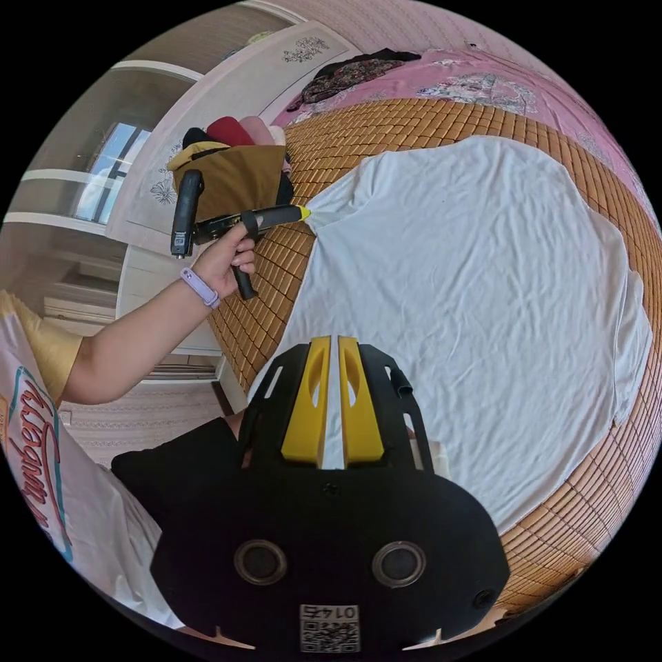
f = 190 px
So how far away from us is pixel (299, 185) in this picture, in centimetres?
36.0 cm.
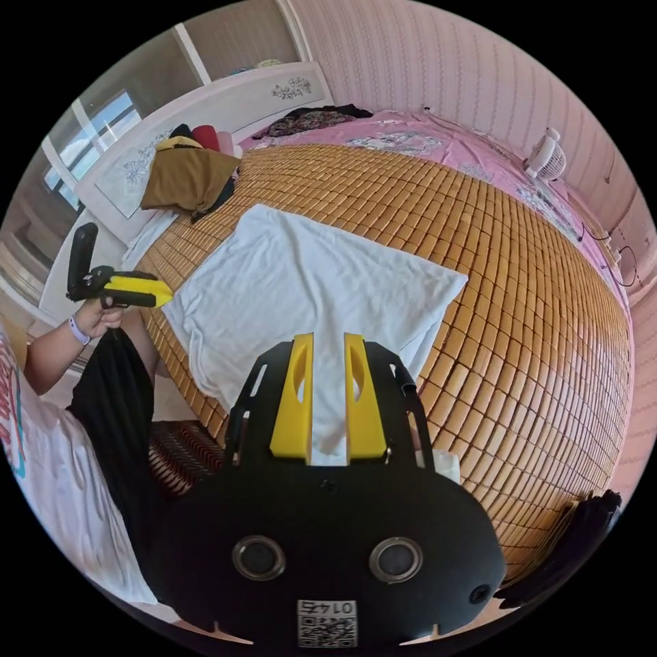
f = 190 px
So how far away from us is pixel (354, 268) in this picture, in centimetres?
27.6 cm.
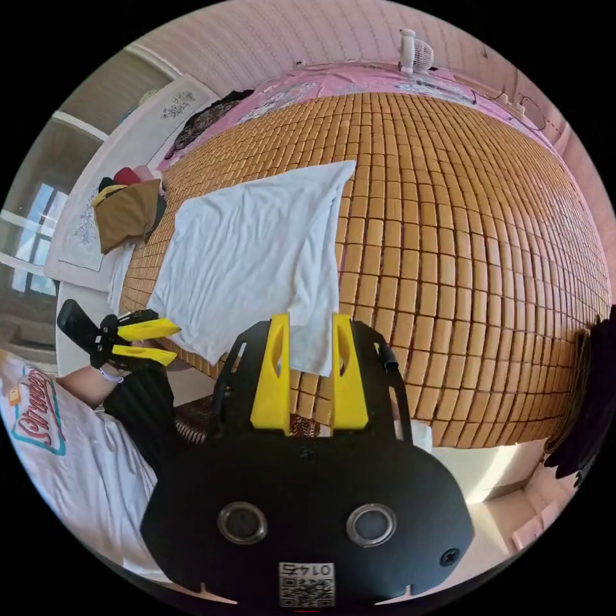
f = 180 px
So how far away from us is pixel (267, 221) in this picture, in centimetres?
26.5 cm.
